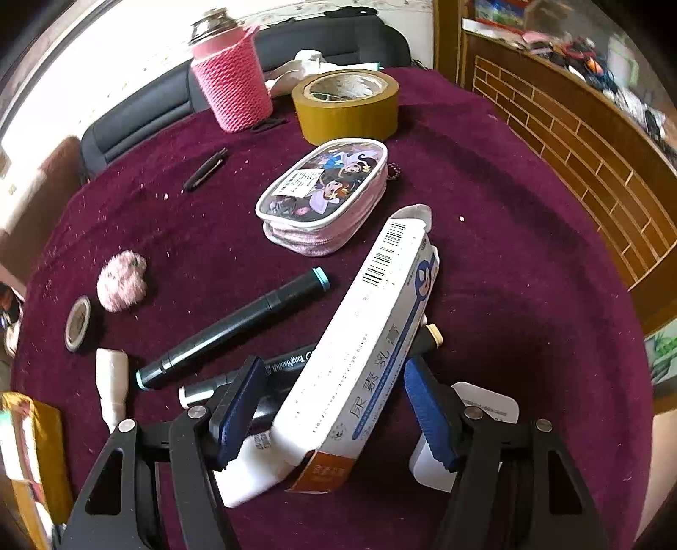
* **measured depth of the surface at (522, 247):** 14.8cm
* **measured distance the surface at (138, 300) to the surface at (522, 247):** 29.2cm
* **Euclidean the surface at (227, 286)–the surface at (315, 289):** 6.6cm
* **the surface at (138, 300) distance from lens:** 16.3cm
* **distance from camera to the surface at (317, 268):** 14.8cm
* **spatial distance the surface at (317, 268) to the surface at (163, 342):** 12.3cm
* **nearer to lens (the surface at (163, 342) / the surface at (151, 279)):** The surface at (163, 342)
